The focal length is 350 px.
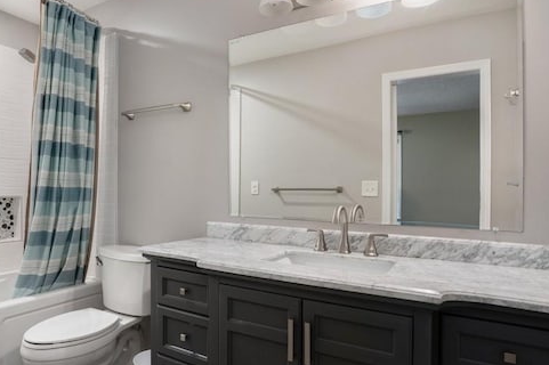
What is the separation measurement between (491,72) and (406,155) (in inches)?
16.8

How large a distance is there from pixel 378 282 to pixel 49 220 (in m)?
1.94

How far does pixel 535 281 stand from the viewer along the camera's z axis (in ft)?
3.78

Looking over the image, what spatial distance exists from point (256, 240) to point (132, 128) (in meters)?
1.25

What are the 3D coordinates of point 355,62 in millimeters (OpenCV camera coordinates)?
(369, -557, 1663)

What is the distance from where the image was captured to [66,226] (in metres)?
2.10

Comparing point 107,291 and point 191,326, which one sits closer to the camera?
point 191,326

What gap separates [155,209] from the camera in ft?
7.36

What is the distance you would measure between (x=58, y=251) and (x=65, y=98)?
97 cm

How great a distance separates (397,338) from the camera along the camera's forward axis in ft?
3.38

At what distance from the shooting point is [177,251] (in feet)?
4.83

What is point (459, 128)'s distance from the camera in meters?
1.45

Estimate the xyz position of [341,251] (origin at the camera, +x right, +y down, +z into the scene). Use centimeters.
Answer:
(29, 31, 157)

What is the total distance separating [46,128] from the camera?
2002mm

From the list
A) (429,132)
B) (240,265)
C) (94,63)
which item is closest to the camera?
(240,265)

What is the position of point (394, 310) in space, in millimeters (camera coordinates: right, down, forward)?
(346, 376, 1040)

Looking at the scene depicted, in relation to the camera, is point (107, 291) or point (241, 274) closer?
point (241, 274)

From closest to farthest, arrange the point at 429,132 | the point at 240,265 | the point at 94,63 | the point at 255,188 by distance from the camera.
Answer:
the point at 240,265 → the point at 429,132 → the point at 255,188 → the point at 94,63

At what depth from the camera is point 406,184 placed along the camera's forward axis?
156 cm

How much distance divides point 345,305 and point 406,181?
0.70 m

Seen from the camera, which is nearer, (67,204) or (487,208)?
(487,208)

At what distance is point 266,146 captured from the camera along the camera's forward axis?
6.19 feet

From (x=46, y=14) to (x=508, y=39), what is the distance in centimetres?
242
